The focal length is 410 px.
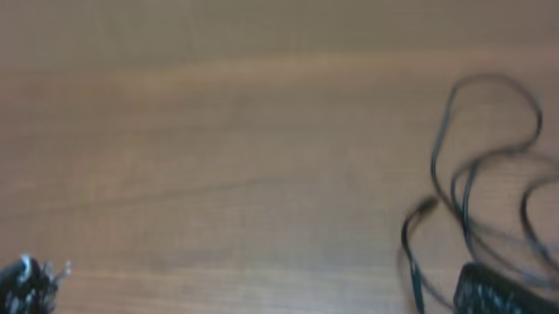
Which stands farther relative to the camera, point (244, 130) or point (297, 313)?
point (244, 130)

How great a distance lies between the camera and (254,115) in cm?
55.2

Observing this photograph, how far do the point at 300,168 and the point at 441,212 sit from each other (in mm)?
157

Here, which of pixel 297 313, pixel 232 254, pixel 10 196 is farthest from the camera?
pixel 10 196

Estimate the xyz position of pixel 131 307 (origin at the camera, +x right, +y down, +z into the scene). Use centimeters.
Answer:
(-14.2, 14.4, 39.4)

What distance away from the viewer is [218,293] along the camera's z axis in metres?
0.398

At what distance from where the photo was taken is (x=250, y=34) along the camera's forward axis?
25.61 inches

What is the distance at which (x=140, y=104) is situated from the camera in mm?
586

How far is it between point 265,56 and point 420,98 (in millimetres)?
241

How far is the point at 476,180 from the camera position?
18.00 inches

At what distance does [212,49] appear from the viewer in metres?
0.659

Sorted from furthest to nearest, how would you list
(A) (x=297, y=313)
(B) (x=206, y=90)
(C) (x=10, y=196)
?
1. (B) (x=206, y=90)
2. (C) (x=10, y=196)
3. (A) (x=297, y=313)

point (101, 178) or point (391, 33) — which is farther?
point (391, 33)

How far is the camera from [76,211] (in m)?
0.472

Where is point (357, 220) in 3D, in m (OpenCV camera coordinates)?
(0.081, 0.065, 0.437)

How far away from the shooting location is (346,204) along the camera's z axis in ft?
1.474

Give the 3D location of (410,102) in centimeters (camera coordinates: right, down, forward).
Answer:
(17.1, -7.2, 54.2)

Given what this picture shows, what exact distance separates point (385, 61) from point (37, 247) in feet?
1.686

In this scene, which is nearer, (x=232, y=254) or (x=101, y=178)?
(x=232, y=254)

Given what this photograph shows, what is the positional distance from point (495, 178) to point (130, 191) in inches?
16.27

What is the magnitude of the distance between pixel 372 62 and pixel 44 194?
0.479 meters

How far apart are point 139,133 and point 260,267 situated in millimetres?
262

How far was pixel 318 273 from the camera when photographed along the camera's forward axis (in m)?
0.404
